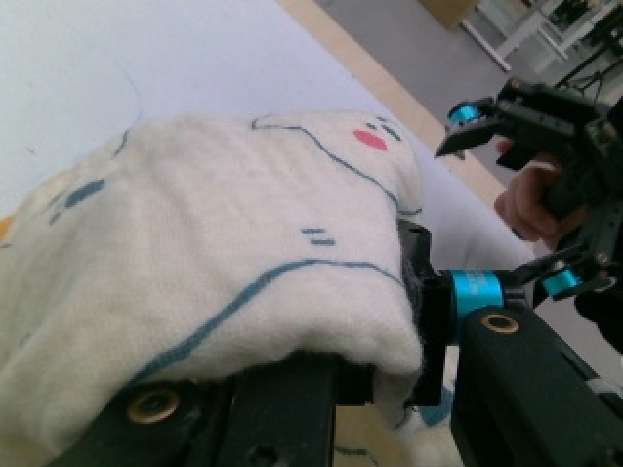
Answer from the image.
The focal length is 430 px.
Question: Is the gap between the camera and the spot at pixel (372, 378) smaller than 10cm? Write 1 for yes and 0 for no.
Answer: 1

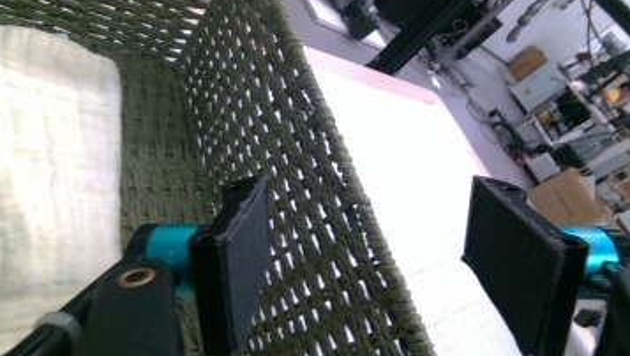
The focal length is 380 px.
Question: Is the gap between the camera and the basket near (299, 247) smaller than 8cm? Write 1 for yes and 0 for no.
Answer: 0

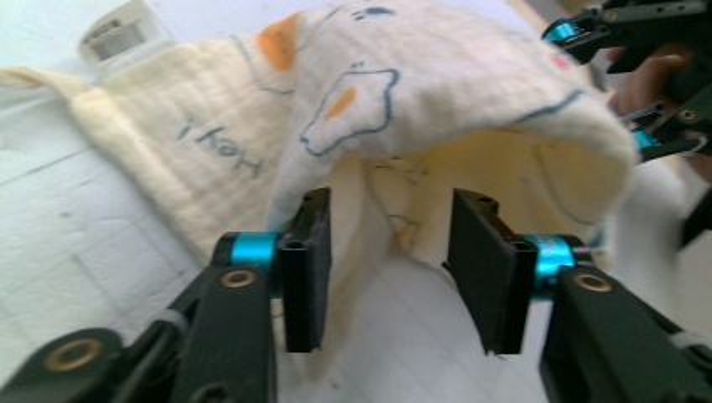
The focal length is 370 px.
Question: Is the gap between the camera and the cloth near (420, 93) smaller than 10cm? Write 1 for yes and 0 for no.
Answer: 1

